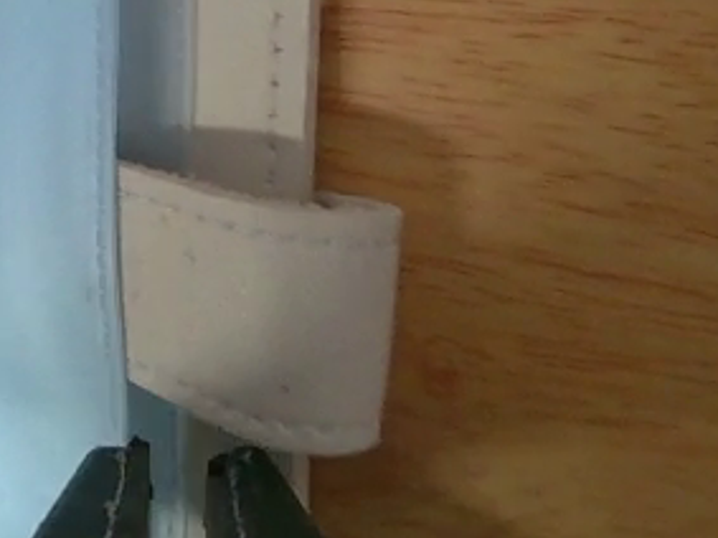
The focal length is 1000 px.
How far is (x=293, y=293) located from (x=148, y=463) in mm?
21

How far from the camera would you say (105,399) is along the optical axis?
3.76 inches

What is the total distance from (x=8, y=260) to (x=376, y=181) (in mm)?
36

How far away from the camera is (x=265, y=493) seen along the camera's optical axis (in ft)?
0.27

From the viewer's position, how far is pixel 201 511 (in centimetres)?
10.0

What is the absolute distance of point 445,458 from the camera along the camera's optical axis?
9.9 cm

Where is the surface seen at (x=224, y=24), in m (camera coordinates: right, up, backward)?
(-0.012, 0.022, -0.088)

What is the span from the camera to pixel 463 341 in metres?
0.10

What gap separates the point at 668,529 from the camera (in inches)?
3.73

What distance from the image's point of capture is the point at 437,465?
0.10 metres

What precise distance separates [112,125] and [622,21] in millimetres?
44

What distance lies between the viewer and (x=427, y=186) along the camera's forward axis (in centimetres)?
9.3

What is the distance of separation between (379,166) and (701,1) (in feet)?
0.10

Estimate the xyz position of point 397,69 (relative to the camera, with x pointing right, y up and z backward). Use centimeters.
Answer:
(0.3, 1.8, -9.1)

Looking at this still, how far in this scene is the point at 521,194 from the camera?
0.297 ft

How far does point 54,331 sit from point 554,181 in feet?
0.16

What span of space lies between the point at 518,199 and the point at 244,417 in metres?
0.03

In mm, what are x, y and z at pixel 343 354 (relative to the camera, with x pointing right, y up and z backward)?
(-2, -7, -89)
